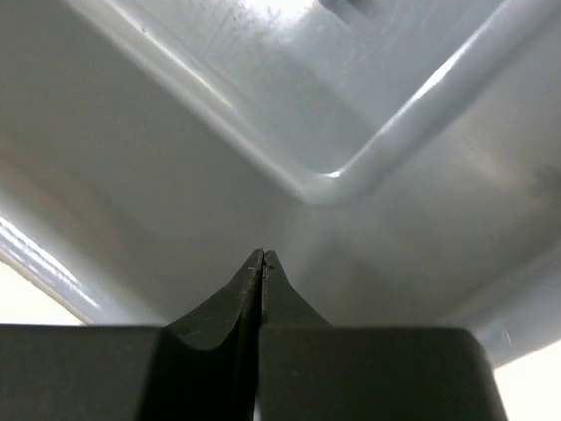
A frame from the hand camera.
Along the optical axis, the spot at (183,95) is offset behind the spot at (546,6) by 5.5 centimetres.
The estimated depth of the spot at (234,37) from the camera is 22.4 centimetres.
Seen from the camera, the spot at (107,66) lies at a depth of 21.4 centimetres.
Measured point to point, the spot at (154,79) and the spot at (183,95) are 1.9 centimetres apart.
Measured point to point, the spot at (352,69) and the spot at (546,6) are 9.6 centimetres apart.
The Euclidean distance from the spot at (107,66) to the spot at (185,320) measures 18.2 centimetres.
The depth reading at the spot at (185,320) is 8.4 centimetres.
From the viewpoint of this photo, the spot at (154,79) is 23.6 centimetres away.
